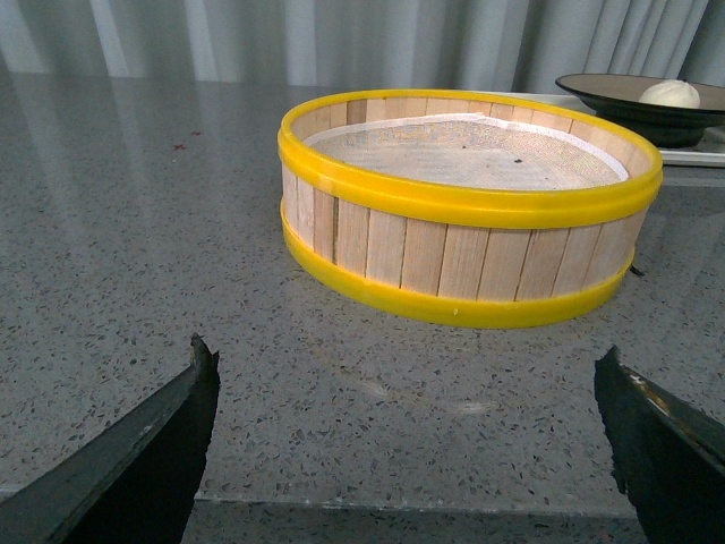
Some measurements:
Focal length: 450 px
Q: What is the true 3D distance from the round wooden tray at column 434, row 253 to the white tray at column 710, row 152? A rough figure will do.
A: Roughly 47cm
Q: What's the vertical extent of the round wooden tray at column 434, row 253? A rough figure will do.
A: Roughly 6cm
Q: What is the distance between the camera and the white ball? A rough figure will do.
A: Roughly 44cm
